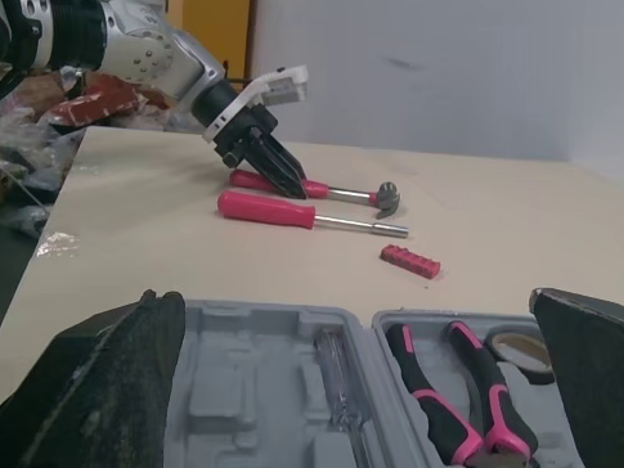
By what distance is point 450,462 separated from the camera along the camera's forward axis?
0.210m

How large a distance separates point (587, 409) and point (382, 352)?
0.644 ft

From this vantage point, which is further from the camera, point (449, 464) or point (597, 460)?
point (449, 464)

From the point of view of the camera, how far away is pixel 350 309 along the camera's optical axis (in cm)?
34.4

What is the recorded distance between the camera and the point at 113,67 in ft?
1.497

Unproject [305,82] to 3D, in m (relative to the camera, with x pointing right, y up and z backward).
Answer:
(-0.005, 0.135, -0.463)

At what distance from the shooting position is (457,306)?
0.368 metres

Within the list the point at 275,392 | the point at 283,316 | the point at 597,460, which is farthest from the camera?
the point at 283,316

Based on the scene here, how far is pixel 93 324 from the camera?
0.076 metres

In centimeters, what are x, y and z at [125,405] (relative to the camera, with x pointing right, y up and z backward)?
(-2.5, -2.4, -7.0)

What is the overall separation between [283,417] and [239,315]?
71 mm

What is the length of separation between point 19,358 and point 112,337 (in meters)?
0.228

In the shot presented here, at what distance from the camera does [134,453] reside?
0.234 ft

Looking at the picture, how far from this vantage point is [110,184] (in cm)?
47.9

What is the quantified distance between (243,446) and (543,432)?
143 millimetres

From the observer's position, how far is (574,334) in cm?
8.3

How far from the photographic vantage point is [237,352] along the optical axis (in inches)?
10.60

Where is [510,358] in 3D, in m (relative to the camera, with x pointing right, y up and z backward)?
(0.116, -0.073, -0.292)

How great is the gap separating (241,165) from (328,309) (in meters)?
0.287

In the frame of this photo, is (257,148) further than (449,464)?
Yes

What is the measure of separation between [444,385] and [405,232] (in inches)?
8.88

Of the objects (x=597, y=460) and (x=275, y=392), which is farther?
(x=275, y=392)

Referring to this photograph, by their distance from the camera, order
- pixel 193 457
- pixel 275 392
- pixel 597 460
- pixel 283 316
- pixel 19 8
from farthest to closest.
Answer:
pixel 19 8
pixel 283 316
pixel 275 392
pixel 193 457
pixel 597 460
